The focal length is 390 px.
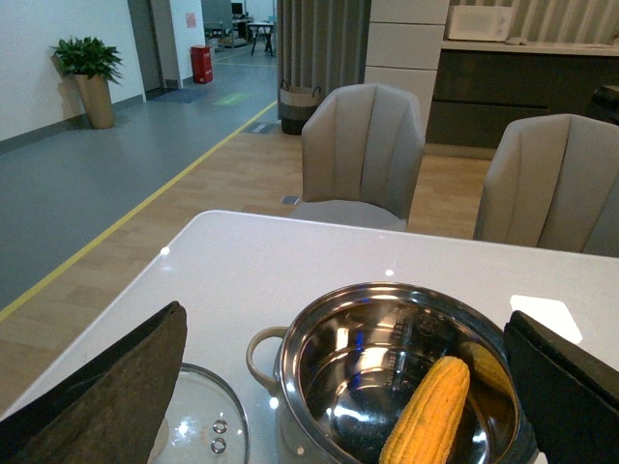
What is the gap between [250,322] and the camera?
599 mm

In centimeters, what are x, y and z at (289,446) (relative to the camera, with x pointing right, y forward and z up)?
(-1.8, 34.9, -19.0)

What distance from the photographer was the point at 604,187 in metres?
0.962

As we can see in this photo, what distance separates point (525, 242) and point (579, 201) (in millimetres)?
164

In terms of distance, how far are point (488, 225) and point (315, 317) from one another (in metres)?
0.797

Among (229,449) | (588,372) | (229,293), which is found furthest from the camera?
(229,293)

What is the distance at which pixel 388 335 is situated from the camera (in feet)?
1.481

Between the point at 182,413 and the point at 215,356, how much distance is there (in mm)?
94

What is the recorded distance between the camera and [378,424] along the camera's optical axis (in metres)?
0.419

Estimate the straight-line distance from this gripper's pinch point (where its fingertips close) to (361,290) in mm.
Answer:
345

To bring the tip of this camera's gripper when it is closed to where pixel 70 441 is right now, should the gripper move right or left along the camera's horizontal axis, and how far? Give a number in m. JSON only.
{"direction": "left", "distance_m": 0.046}

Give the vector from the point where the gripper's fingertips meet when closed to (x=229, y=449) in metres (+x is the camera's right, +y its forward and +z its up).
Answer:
(-0.095, 0.313, -0.208)

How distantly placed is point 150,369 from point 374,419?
0.399 metres

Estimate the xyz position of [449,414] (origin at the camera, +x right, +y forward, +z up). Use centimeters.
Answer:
(12.1, 33.0, -15.2)

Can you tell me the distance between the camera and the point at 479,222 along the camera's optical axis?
1066 millimetres

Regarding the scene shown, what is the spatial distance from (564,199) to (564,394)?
44.20 inches

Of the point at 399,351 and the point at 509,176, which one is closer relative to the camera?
the point at 399,351

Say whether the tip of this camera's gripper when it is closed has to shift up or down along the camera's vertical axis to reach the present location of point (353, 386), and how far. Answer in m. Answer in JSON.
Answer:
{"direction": "down", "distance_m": 0.153}

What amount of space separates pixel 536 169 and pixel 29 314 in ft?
6.368

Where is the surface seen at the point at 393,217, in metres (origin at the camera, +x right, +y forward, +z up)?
(0.320, 1.472, 0.076)

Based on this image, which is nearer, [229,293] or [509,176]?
[229,293]

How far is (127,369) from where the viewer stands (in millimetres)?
73

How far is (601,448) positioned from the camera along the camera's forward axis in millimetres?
71

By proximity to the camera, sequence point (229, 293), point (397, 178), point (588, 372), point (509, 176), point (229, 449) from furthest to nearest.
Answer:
point (397, 178)
point (509, 176)
point (229, 293)
point (229, 449)
point (588, 372)

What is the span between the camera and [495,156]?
0.997m

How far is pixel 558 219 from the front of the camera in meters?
1.028

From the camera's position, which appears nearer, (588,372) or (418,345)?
(588,372)
